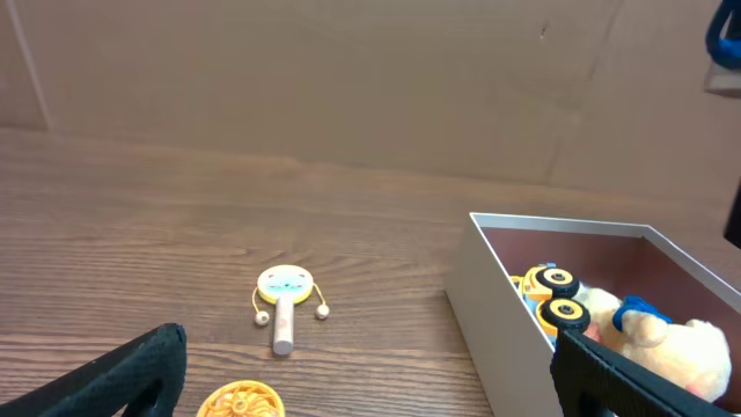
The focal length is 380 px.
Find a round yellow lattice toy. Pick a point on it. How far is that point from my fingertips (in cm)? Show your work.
Where the fingertips would meet: pixel (368, 342), depth ≈ 9.5 cm
Round yellow lattice toy: pixel (246, 399), depth ≈ 22.8 cm
Forward = object depth − fingertip depth = 22.8 − 9.5 = 13.3 cm
Right of the fingertips ≈ -7.6 cm
Down from the fingertips ≈ 8.2 cm
Straight-line distance = √(forward² + right² + down²) = √(13.3² + (-7.6)² + 8.2²) = 17.4 cm
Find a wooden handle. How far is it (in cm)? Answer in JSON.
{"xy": [284, 306], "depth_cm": 31.3}
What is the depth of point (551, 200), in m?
0.606
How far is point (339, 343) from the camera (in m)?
0.307
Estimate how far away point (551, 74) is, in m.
0.567
